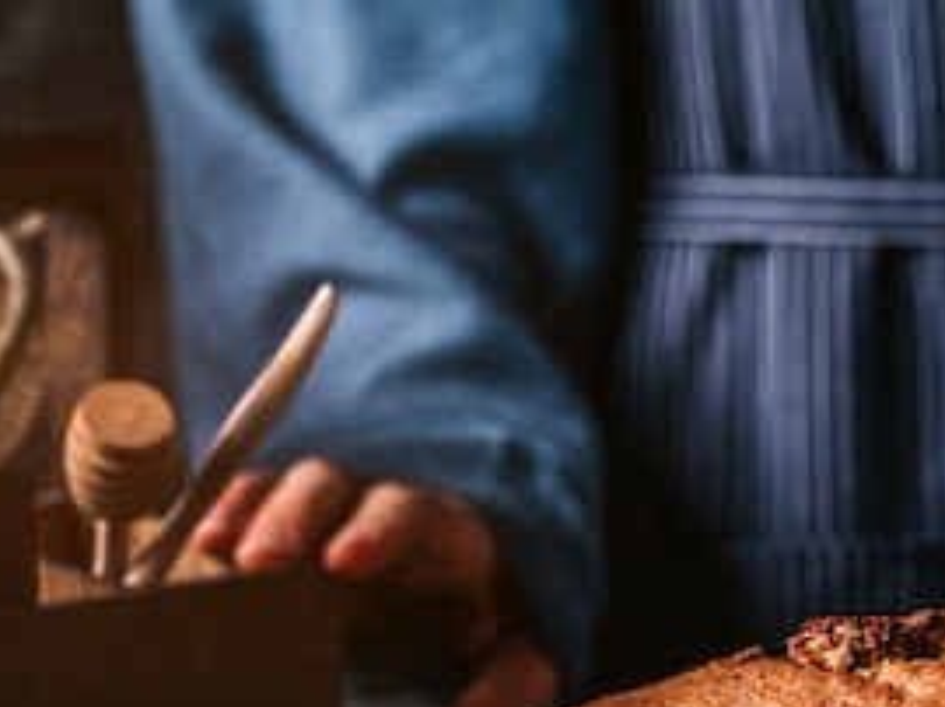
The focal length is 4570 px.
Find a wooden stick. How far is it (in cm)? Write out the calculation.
Pixel: (239, 435)
Edges: (138, 586), (334, 288)
Span in the image = sqrt((334 - 138)**2 + (586 - 288)**2) = 357 px
Actual span ~ 9.5 cm
Depth = focal length * actual span / span in the image = 4570 * 9.5 / 357 = 121.6 cm
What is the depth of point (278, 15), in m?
1.576
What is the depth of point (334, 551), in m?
1.285
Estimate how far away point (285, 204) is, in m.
1.569
